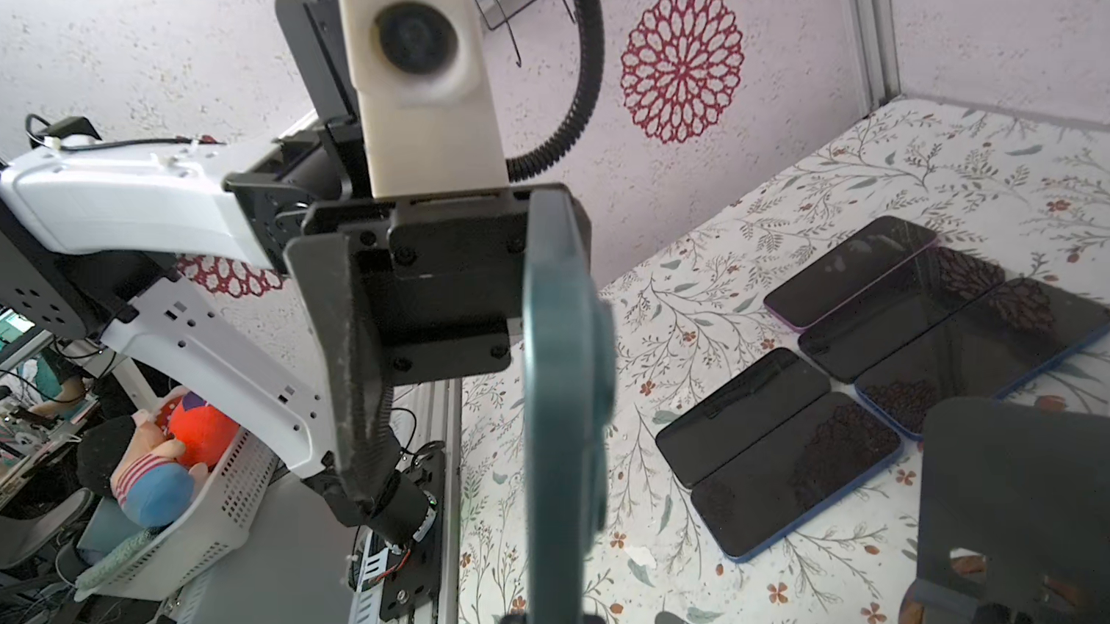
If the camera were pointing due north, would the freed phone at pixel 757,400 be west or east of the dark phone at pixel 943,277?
west
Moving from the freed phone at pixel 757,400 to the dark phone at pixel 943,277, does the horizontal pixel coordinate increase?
yes
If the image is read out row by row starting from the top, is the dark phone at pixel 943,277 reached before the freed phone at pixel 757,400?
yes
